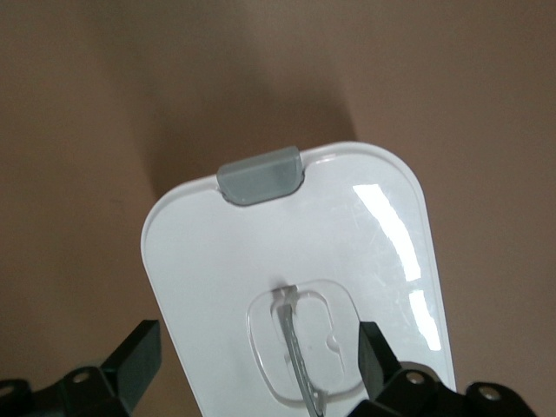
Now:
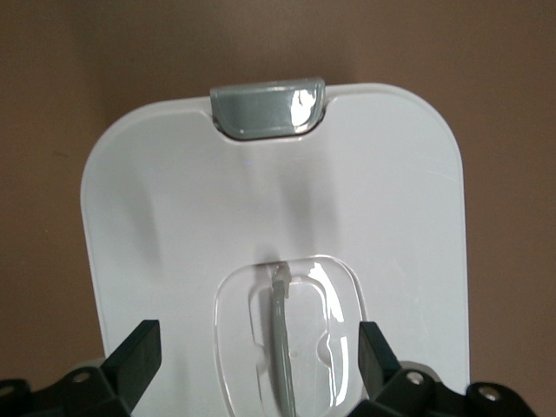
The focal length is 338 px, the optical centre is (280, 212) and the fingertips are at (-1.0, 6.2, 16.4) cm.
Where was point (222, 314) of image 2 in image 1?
[254, 325]
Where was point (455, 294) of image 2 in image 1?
[428, 294]
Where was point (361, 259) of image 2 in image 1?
[350, 277]
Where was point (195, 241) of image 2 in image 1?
[225, 279]
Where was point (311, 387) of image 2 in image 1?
[325, 369]
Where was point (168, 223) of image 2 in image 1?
[204, 270]
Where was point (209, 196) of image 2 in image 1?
[229, 248]
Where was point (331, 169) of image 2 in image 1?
[316, 216]
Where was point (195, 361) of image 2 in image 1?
[240, 358]
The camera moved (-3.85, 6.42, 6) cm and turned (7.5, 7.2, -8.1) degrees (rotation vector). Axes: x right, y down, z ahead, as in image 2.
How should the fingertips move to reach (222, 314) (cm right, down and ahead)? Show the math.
Same point in image 1: (254, 325)
Lens distortion: small
Without the rotation = (254, 325) rotated by (-7.5, -7.2, 8.1) degrees = (188, 371)
Disparity in y = 371 − 314 = 57 px
Pixels from centre = 371 − 212 = 159 px
Depth = (focal length × move down − pixels from centre × move ahead) ÷ disparity = (338 × 6.42 − 159 × 6) ÷ 57 = (2169.96 − 954) ÷ 57 = 1215.96 ÷ 57 = 21.3 cm
Right of the camera = (x − centre x) × depth ÷ focal length = (222 − 280) × 21.3 ÷ 338 = -3.7 cm
Down from the camera = (y − centre y) × depth ÷ focal length = (314 − 212) × 21.3 ÷ 338 = 6.4 cm
From the fingertips = (right, down, depth) − fingertips = (-3.7, 6.4, 21.3) − (-1.0, 6.2, 16.4) = (-2.7, 0.2, 4.9) cm
Between the fingers? no
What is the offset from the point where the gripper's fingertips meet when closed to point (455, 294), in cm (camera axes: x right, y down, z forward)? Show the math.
Same point in image 1: (428, 294)
Lens distortion: small
Without the rotation = (428, 294) rotated by (-7.5, -7.2, 8.1) degrees = (369, 355)
Disparity in x = 369 − 455 = -86 px
Pixels from centre = 369 − 280 = 89 px
Depth = (focal length × move right − pixels from centre × move ahead) ÷ disparity = (338 × (-3.85) − 89 × 6) ÷ (-86) = (-1301.3 − 534) ÷ (-86) = -1835.3 ÷ (-86) = 21.3 cm
Right of the camera ≈ 11.1 cm
Down from the camera ≈ 5.3 cm
From the fingertips = (right, down, depth) − fingertips = (11.1, 5.3, 21.3) − (-1.0, 6.2, 16.4) = (12.1, -0.9, 4.9) cm
Between the fingers? no
